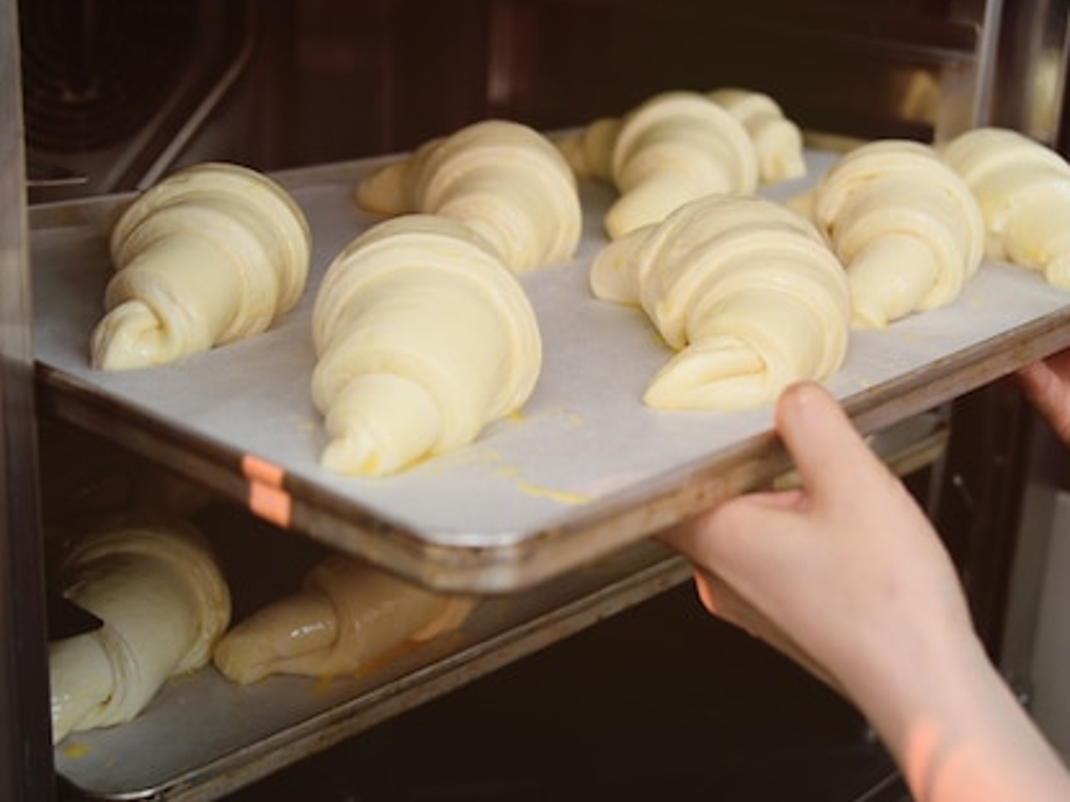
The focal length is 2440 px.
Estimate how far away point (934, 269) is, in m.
1.26
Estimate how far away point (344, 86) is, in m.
1.57
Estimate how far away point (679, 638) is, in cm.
153.7
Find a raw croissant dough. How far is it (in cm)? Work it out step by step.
Pixel: (418, 344)
Opposite edges: (362, 473), (467, 228)
Apparent size = √((467 − 362)² + (473 − 228)²) = 267 px
Real size ≈ 11.6 cm
Depth = focal length × real size ÷ apparent size = 2440 × 11.6 ÷ 267 = 106.0 cm
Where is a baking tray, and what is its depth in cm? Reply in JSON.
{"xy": [568, 421], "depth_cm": 109.1}
